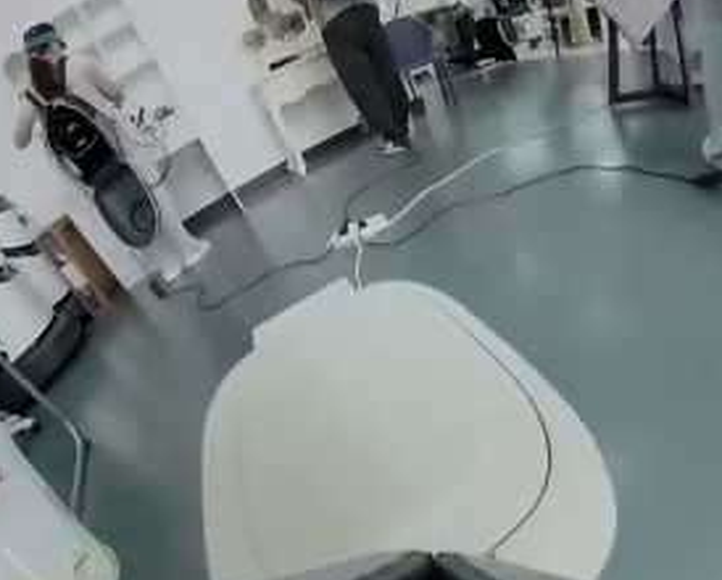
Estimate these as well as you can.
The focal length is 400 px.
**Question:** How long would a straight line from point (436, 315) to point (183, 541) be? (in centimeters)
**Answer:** I get 80.5 centimeters.

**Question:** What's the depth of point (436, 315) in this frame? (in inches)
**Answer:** It's about 11.0 inches away.

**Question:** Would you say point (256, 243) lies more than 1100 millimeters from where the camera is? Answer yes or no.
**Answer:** yes

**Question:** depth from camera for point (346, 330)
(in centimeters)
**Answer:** Looks like 31.0 centimeters.

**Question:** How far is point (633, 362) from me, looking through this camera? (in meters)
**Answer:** It's about 0.588 meters away.

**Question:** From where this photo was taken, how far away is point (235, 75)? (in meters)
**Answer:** 2.954 meters, roughly.

